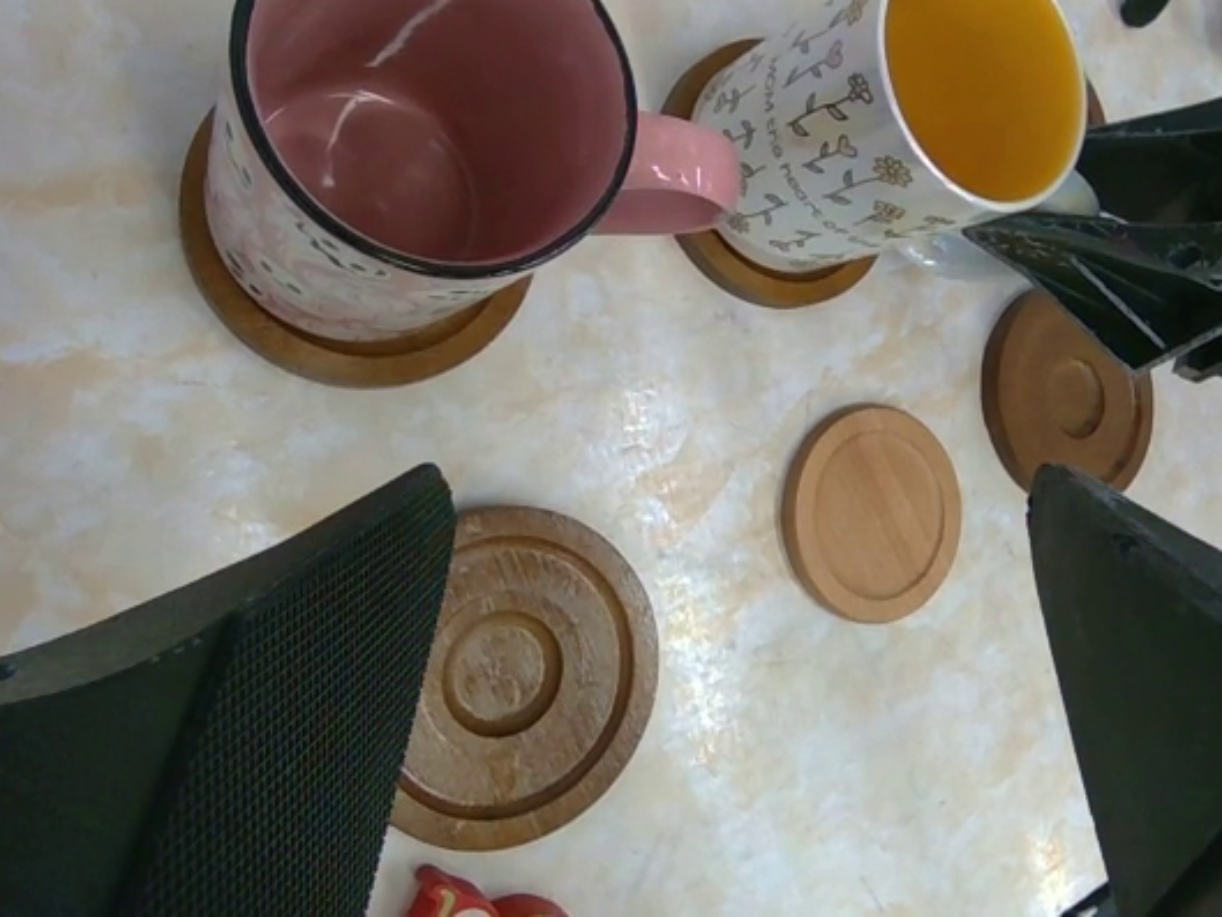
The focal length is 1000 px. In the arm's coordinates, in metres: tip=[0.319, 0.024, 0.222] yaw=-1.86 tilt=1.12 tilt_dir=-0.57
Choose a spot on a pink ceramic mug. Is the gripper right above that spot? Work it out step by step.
Pink ceramic mug: pixel (433, 132)
Where the gripper would land: (434, 517)
Error right in the image ≈ -0.012 m
Error up in the image ≈ 0.122 m
Image right, in the arm's axes = (cos(yaw), sin(yaw)) = (cos(-1.86), sin(-1.86)) = (-0.285, -0.958)
Image up, in the arm's axes = (-sin(yaw), cos(yaw)) = (0.958, -0.285)
Move = error right × image right + error up × image up = -0.012 × (-0.285, -0.958) + 0.122 × (0.958, -0.285) = (0.120, -0.023) m
Goal = tip + move = (0.319, 0.024) + (0.120, -0.023) = (0.439, 0.001) m
Length of the move = √(0.120² + (-0.023)²) = 0.122 m
Lined up (within 0.02 m)? 0.122 ≥ 0.02, so no
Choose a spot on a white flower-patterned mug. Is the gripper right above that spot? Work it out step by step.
White flower-patterned mug: pixel (897, 114)
Where the gripper would land: (434, 517)
Error right in the image ≈ 0.092 m
Error up in the image ≈ 0.110 m
Image right, in the arm's axes = (cos(yaw), sin(yaw)) = (cos(-1.86), sin(-1.86)) = (-0.285, -0.958)
Image up, in the arm's axes = (-sin(yaw), cos(yaw)) = (0.958, -0.285)
Move = error right × image right + error up × image up = 0.092 × (-0.285, -0.958) + 0.110 × (0.958, -0.285) = (0.079, -0.119) m
Goal = tip + move = (0.319, 0.024) + (0.079, -0.119) = (0.398, -0.095) m
Length of the move = √(0.079² + (-0.119)²) = 0.143 m
Lined up (within 0.02 m)? 0.143 ≥ 0.02, so no
